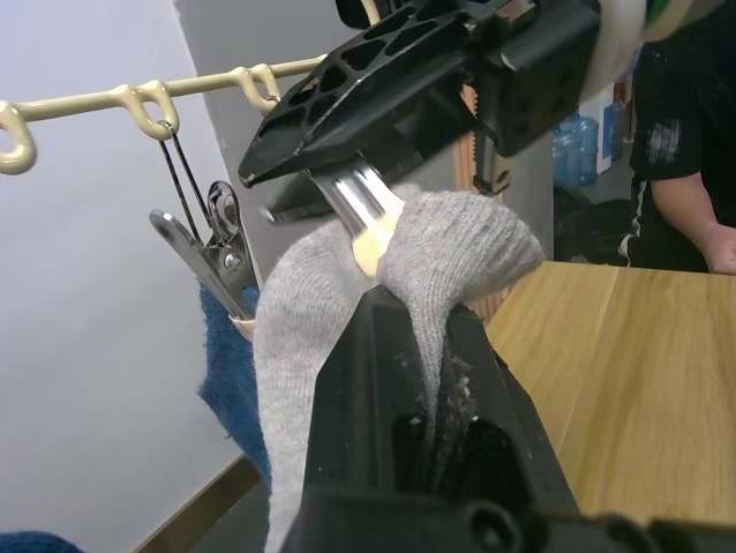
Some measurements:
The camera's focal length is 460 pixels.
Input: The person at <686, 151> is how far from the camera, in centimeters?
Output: 78.8 centimeters.
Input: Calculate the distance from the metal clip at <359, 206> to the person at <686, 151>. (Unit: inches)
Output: 35.0 inches.
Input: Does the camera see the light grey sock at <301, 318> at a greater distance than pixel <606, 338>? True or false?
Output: False.
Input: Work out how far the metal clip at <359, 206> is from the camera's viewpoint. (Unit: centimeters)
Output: 11.6 centimeters.
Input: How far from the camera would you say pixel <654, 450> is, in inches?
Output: 12.3 inches.
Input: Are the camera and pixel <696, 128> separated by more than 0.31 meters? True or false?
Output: True.
